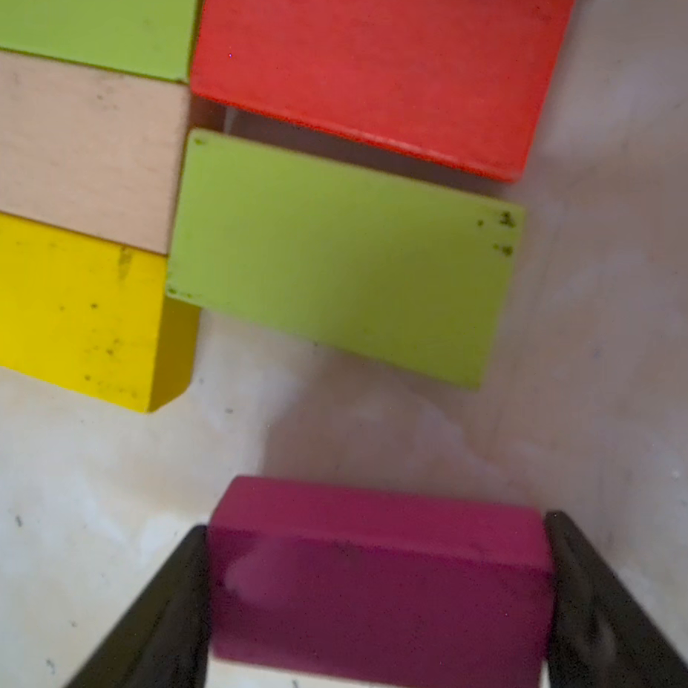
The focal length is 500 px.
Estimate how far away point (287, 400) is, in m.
0.108
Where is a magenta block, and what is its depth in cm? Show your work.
Pixel: (364, 585)
Opposite edges: (211, 570), (552, 609)
Size in pixels = sqrt((552 - 211)^2 + (609 - 570)^2) = 343 px
Actual size ≈ 5.8 cm
Distance = focal length * actual size / size in pixels = 500 * 5.8 / 343 = 8.5 cm
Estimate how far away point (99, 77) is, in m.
0.093
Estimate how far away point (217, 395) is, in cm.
11.2
